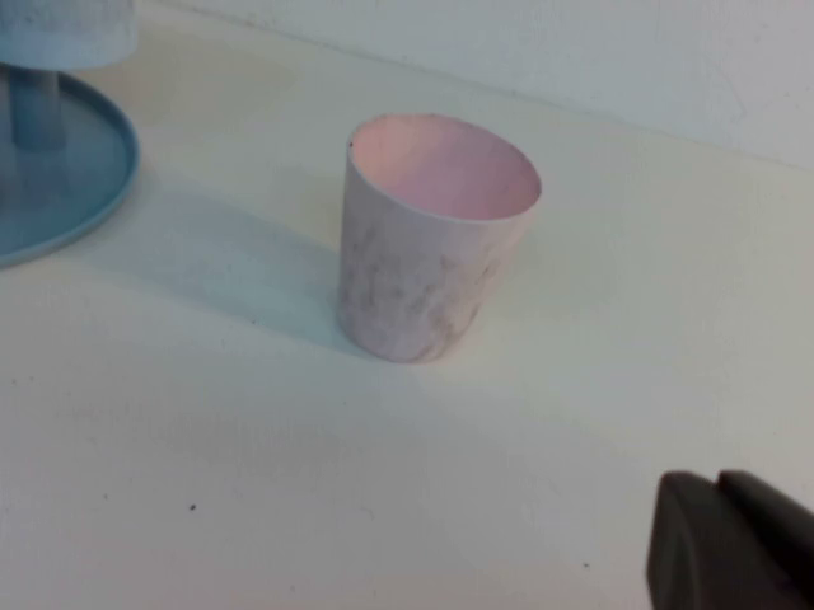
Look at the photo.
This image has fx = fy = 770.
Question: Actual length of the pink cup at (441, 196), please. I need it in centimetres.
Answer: Approximately 10.3 centimetres.

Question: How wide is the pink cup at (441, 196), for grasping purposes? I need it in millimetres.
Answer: Approximately 69 millimetres.

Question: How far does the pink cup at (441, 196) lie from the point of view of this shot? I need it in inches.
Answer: Approximately 13.6 inches.

